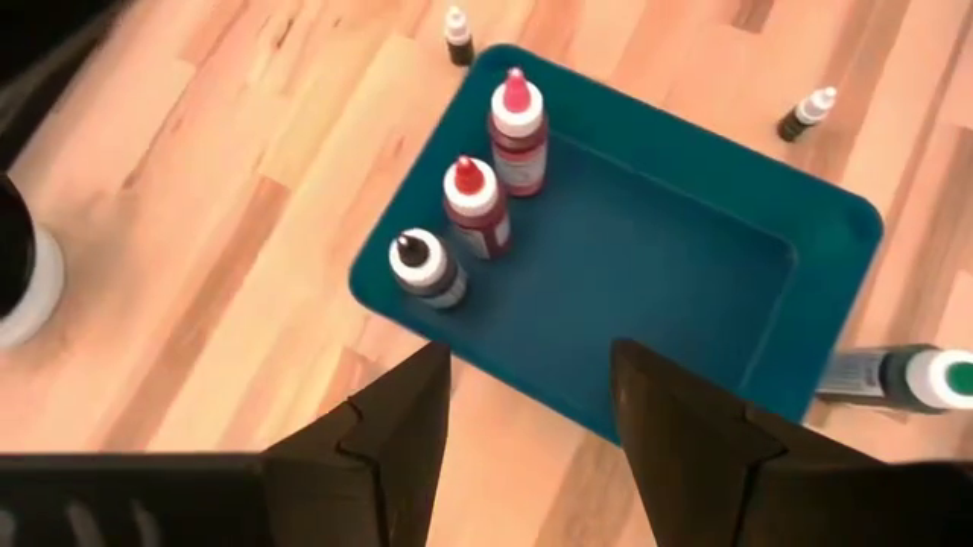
jaw tips to the white-topped bottle at (x=427, y=271) forward along the tool axis: 13.8 centimetres
jaw tips to the white cap at (x=815, y=105) forward along the tool axis: 23.5 centimetres
finger alignment to the white cap at (x=815, y=105): Right by 19.8 centimetres, up by 5.3 centimetres
the white-topped bottle at (x=427, y=271) left or right of hand: Left
